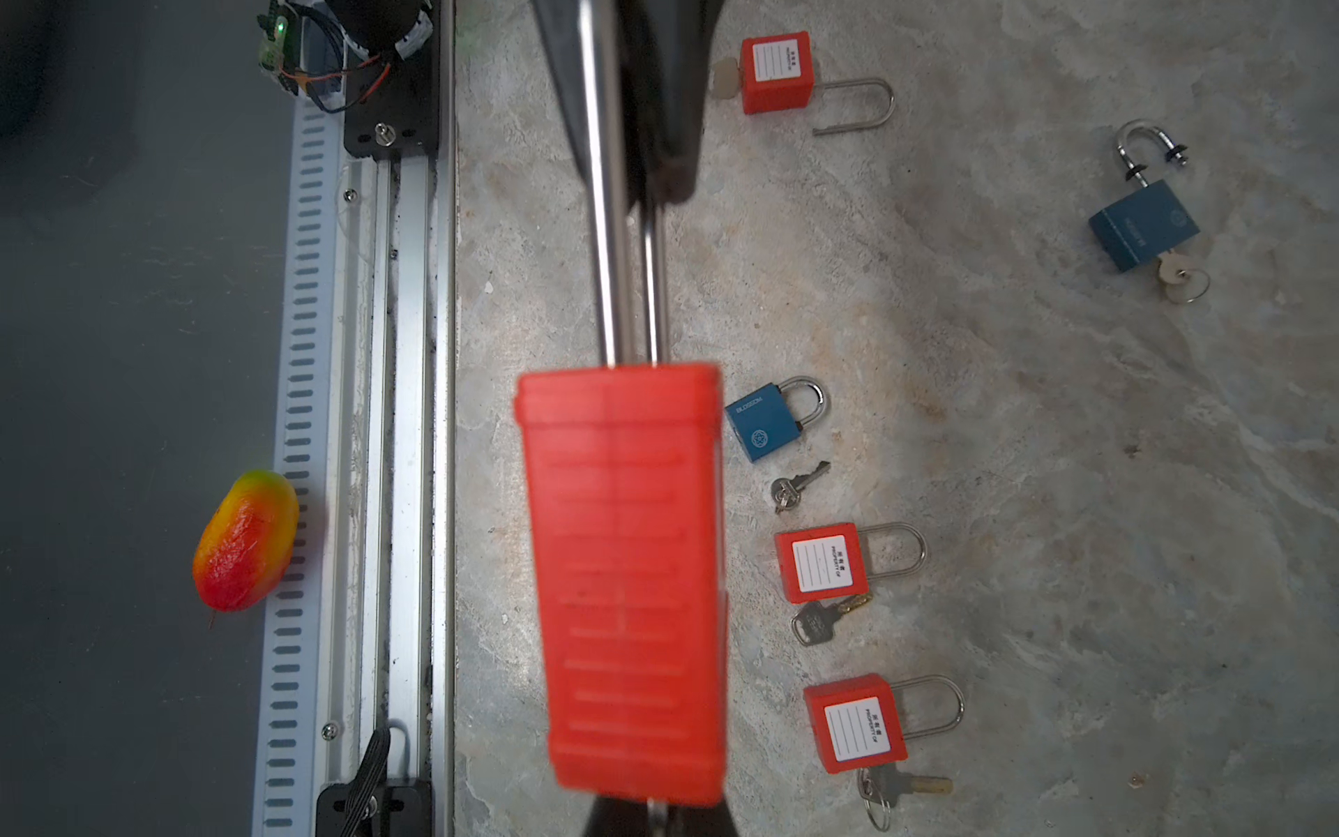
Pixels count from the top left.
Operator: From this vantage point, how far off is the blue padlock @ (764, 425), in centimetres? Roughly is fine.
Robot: 30 centimetres.
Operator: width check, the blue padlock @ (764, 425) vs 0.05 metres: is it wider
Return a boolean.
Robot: False
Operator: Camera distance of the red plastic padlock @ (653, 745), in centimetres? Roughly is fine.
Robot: 5 centimetres.
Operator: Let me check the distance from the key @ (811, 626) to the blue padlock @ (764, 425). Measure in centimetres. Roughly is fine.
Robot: 12 centimetres.
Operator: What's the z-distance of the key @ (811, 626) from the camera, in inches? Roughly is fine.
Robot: 11 inches.
